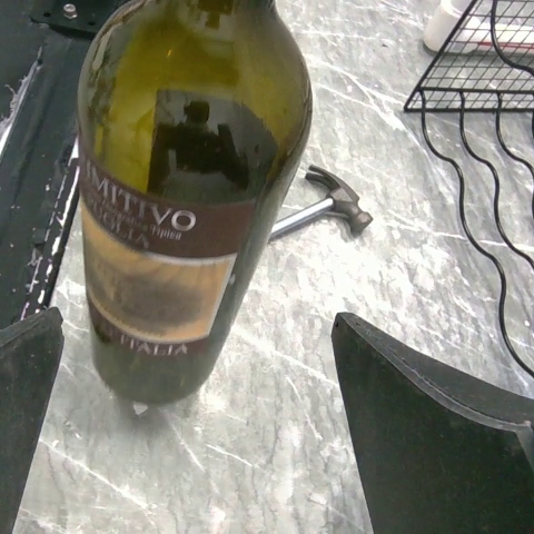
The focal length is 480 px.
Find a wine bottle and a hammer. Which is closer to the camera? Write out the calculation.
Wine bottle: pixel (196, 95), depth ≈ 12.8 cm
Hammer: pixel (340, 203), depth ≈ 38.4 cm
Compare the depths: 12.8 < 38.4
Closer: wine bottle
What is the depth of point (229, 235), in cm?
15.6
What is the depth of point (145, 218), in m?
0.148
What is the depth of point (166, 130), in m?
0.131
